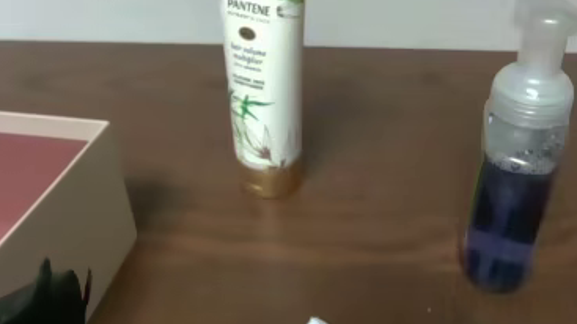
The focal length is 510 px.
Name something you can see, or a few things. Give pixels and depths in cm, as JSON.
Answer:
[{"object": "blue pump bottle", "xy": [519, 154], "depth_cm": 24.9}, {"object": "white Pantene tube", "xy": [260, 35], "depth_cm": 31.5}]

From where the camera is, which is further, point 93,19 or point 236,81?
point 93,19

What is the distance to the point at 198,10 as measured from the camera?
596 millimetres

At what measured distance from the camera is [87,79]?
1.783ft

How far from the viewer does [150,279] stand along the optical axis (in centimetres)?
32.5

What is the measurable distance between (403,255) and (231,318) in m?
0.114

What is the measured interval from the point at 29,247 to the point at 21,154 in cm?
10.0

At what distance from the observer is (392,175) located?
39.9cm

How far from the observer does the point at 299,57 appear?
1.087ft

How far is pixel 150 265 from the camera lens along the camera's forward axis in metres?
0.333

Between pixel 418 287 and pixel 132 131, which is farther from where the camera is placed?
pixel 132 131

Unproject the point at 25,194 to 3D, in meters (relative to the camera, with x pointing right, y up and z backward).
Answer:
(-0.167, -0.020, -0.343)

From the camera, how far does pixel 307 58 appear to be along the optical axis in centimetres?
57.4

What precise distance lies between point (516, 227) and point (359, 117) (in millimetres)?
222

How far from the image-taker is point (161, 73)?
554 millimetres

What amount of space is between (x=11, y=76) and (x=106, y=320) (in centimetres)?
36.0

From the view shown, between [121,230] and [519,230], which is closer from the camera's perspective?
[519,230]

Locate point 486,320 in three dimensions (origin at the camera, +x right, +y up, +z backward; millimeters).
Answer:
(113, -90, -287)
